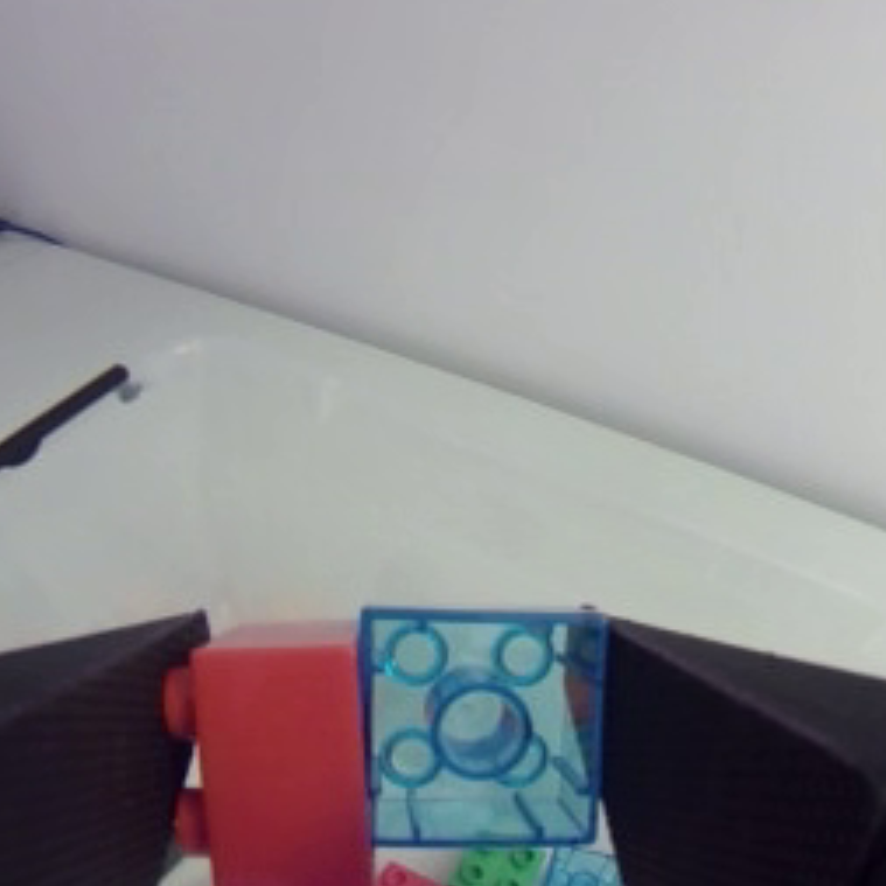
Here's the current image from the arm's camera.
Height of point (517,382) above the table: 0 centimeters.
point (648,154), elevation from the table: 20 centimeters.
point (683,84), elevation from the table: 25 centimeters.
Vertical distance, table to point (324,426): 17 centimeters.
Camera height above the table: 34 centimeters.
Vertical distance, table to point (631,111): 22 centimeters.
